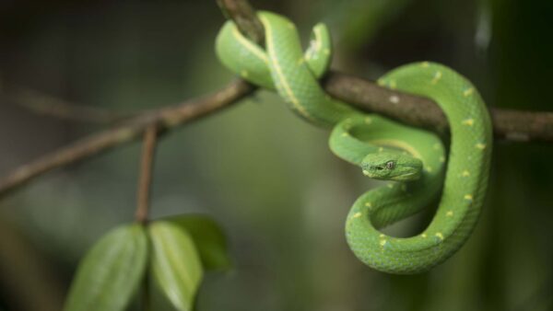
how long the thin twig at 146,174 is (centimeters)? A rough figure will do. Return JSON.
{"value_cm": 4}
